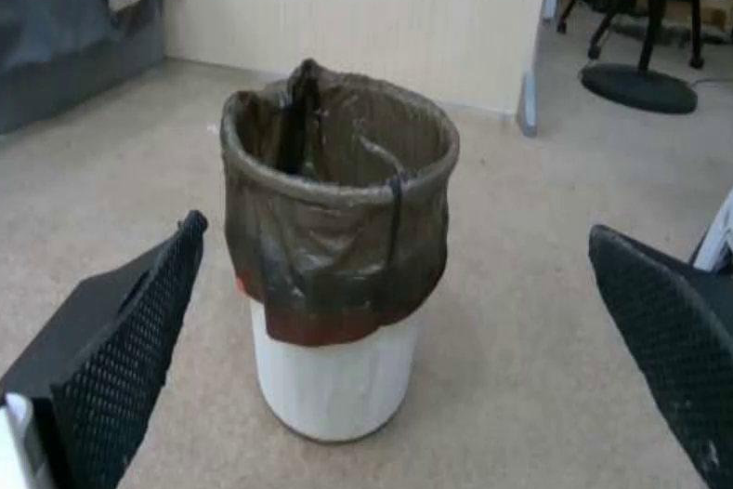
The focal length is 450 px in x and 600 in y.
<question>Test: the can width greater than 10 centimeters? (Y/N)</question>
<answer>Y.</answer>
